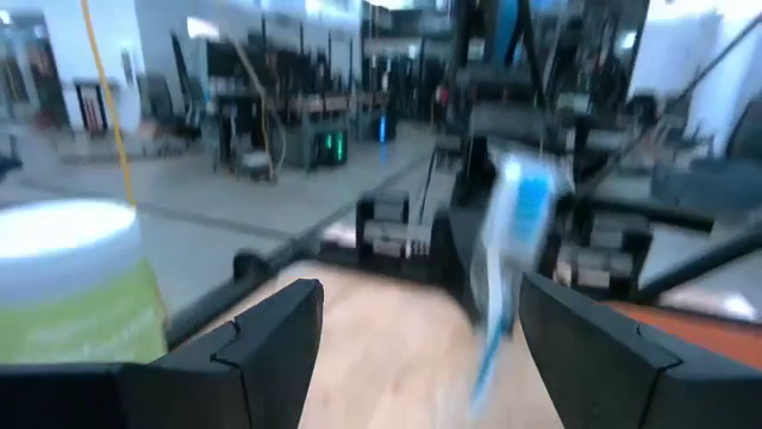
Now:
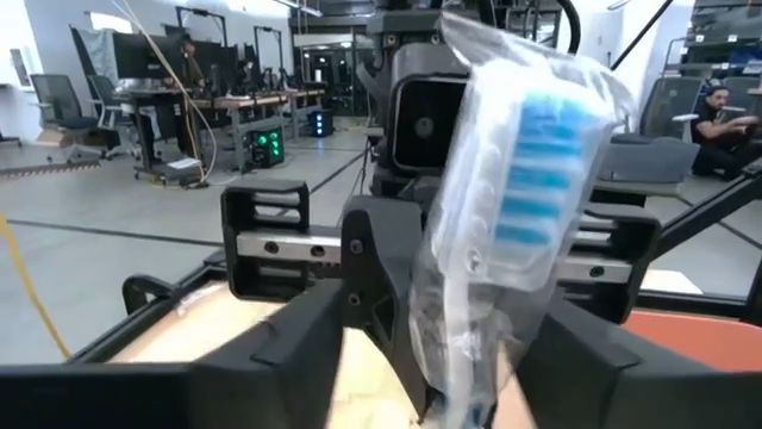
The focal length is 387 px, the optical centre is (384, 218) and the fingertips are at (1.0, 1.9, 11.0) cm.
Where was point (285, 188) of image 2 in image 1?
[396, 200]
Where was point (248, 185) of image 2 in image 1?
[372, 196]
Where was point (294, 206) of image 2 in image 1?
[400, 212]
